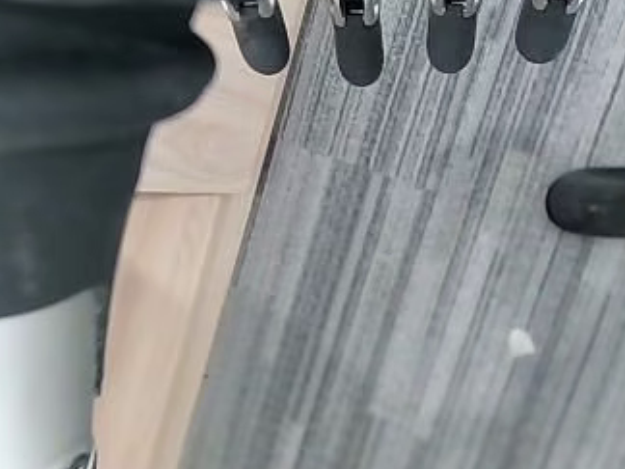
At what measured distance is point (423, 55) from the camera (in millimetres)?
618

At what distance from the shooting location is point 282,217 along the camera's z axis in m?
0.698

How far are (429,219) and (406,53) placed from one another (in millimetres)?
177

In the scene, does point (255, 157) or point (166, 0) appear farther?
point (255, 157)

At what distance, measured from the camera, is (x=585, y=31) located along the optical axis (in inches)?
22.04

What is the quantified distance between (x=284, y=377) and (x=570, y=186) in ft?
1.259

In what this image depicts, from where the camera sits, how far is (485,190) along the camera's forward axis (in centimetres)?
61.3

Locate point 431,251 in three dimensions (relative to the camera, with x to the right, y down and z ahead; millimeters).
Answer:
(127, 18, 642)

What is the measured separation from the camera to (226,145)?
25.16 inches

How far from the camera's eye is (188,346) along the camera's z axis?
70.5cm

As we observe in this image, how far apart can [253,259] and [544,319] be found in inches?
12.95

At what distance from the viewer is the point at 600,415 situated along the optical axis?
60.1 cm

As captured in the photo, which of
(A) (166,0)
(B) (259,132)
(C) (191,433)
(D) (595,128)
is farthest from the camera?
(C) (191,433)

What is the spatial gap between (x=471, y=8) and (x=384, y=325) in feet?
1.745

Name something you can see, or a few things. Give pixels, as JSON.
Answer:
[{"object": "grey carpet", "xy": [517, 346]}]

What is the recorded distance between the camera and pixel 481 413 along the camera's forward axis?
25.36 inches

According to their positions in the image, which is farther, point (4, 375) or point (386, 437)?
point (386, 437)

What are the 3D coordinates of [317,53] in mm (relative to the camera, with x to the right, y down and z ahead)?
(5, -202, 659)
